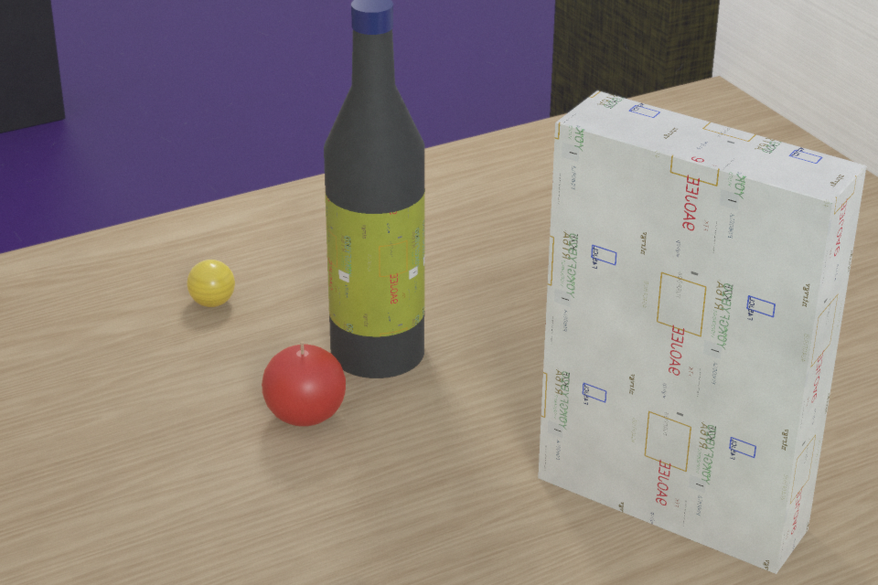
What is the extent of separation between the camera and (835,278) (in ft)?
3.478

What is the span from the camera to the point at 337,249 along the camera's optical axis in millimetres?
1300

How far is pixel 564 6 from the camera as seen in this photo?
2882mm

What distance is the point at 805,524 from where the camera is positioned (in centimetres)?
118.7

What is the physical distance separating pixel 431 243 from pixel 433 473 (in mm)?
326

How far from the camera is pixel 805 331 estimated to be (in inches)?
41.57

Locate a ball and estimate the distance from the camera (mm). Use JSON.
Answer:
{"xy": [210, 283], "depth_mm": 1410}

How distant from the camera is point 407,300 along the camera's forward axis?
132.1 cm

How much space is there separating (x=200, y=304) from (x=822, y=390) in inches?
21.61

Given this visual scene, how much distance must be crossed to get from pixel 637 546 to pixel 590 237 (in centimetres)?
22.6

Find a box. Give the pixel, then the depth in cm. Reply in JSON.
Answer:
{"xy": [693, 322], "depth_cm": 110.1}

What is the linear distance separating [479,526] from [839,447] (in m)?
0.286

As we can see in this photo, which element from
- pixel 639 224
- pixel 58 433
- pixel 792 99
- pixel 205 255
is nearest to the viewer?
pixel 639 224

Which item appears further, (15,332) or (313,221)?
(313,221)

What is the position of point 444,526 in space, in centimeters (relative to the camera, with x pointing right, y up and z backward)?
(0.4, -16.5, -120.0)

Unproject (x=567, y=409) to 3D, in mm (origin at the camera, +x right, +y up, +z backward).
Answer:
(90, -82, -1197)

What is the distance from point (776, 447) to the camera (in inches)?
43.71

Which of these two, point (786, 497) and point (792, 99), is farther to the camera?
point (792, 99)

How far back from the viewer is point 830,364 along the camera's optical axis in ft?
3.655
